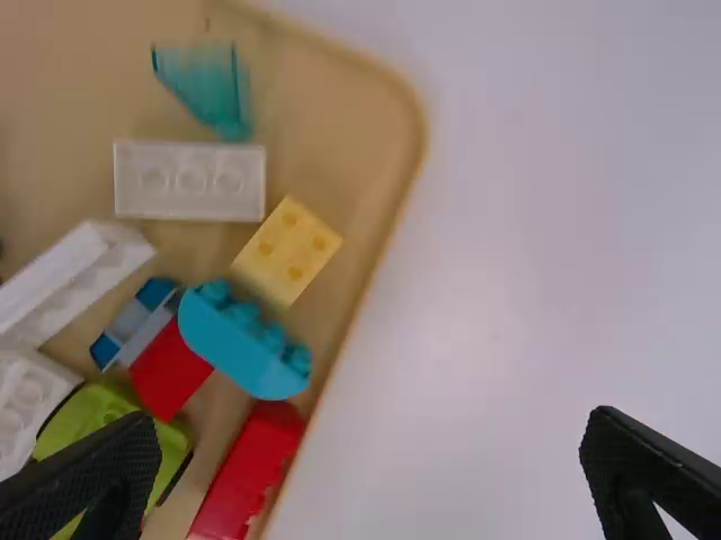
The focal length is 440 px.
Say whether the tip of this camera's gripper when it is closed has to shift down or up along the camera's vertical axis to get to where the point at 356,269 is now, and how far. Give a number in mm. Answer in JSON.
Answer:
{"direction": "up", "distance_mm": 37}

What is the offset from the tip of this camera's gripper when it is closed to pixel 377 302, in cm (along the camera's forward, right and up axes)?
(12.5, 0.3, 2.1)

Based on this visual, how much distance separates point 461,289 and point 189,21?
6.99 inches

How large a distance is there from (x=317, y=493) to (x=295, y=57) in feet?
0.714

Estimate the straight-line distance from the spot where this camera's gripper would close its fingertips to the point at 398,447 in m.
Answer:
0.148

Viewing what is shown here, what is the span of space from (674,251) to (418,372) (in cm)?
14.7

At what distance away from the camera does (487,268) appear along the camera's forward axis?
0.725 ft

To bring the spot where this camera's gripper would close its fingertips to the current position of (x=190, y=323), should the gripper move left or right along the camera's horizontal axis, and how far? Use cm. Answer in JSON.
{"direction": "left", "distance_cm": 7.4}

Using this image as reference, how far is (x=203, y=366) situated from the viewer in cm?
18.7

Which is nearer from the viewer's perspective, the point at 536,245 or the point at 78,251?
the point at 78,251

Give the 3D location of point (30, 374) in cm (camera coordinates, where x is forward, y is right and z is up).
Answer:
(18.8, -14.6, -4.3)

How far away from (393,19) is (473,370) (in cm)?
17.6

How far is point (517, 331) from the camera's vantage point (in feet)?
0.743

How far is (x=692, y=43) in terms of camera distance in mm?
213

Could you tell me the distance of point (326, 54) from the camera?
0.201m

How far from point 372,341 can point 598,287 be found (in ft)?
0.394

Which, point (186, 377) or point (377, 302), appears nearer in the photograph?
point (186, 377)

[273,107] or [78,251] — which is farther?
[273,107]

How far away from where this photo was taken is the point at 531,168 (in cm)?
21.6

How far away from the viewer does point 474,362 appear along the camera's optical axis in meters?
0.227

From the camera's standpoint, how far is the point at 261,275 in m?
0.192

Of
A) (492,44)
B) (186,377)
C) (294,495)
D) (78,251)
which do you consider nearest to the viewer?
(78,251)

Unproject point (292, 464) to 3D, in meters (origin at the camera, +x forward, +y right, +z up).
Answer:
(0.226, -0.040, -0.098)

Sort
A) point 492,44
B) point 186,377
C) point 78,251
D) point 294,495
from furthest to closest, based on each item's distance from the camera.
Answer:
point 294,495 → point 492,44 → point 186,377 → point 78,251

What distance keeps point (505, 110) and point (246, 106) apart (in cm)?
12.1

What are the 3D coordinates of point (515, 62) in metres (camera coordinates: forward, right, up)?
(0.209, 0.069, 0.101)

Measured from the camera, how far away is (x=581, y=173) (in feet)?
0.714
